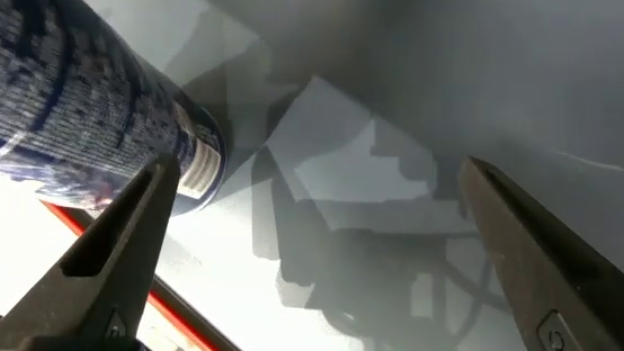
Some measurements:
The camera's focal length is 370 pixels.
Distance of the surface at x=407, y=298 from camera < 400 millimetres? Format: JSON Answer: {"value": true}
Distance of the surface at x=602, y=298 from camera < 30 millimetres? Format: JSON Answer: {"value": false}
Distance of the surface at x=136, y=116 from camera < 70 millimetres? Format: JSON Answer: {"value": false}
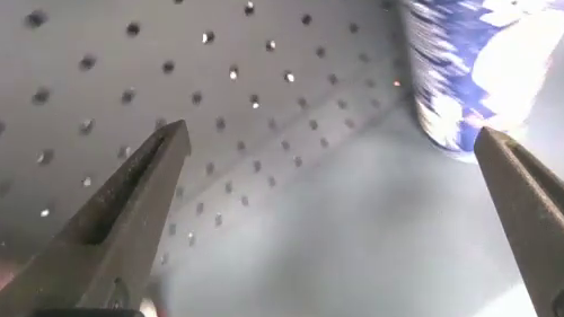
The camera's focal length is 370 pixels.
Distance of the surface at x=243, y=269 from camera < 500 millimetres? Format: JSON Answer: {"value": true}
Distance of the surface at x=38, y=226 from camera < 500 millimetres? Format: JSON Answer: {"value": true}
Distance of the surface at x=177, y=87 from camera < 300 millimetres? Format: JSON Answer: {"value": true}
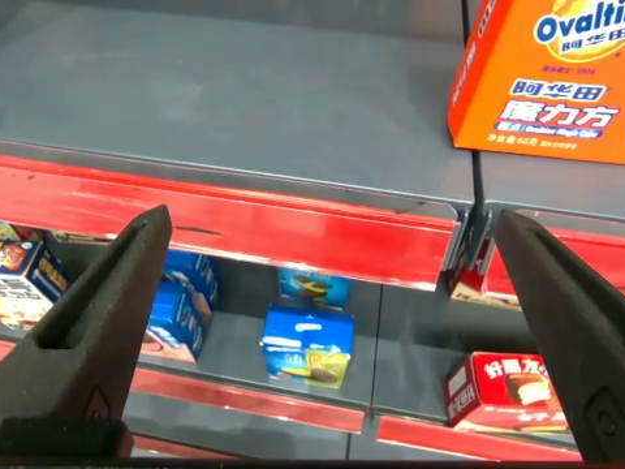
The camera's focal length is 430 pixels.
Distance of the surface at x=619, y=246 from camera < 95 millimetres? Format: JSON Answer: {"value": false}
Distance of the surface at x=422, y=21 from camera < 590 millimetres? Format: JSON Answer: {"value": true}
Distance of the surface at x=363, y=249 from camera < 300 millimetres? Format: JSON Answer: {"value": true}
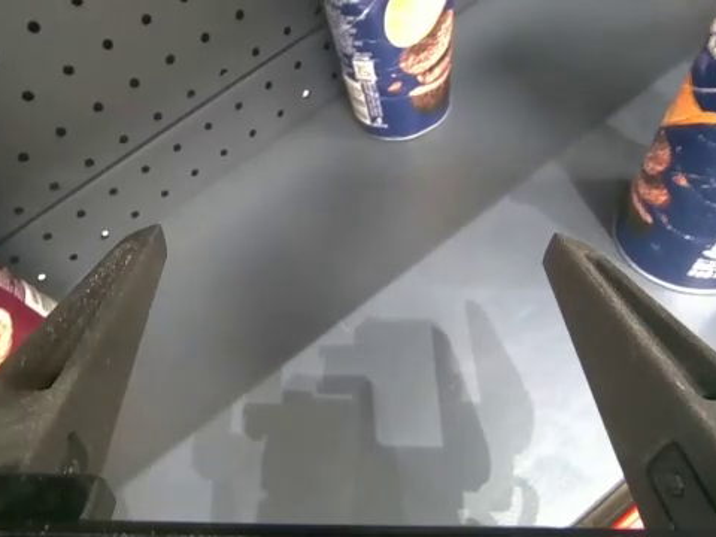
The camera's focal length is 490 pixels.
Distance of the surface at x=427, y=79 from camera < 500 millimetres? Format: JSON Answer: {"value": true}
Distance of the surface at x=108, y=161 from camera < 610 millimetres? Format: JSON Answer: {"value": true}
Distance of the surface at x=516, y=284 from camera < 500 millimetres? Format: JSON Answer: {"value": true}
